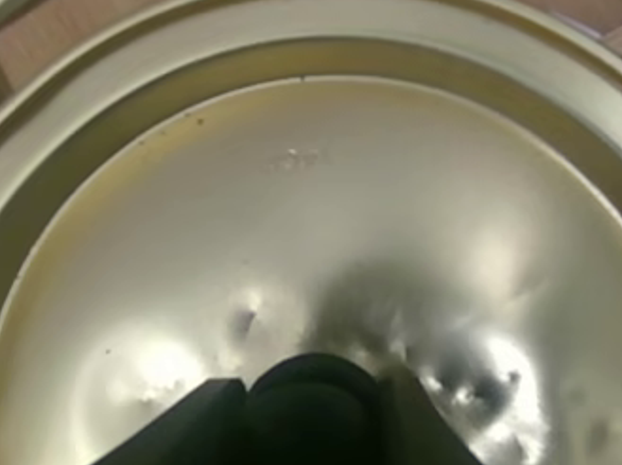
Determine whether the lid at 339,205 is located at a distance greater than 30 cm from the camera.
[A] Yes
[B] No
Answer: B
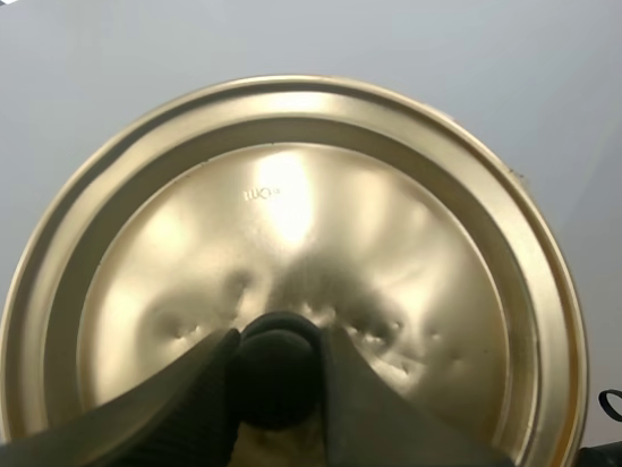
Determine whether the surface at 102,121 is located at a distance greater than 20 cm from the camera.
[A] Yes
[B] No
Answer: A
